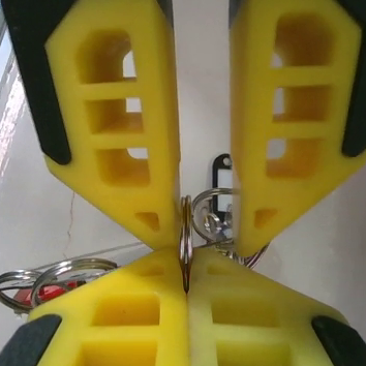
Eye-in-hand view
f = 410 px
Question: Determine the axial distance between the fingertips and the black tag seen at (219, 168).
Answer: Approximately 6.8 inches

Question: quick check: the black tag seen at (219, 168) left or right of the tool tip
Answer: Right

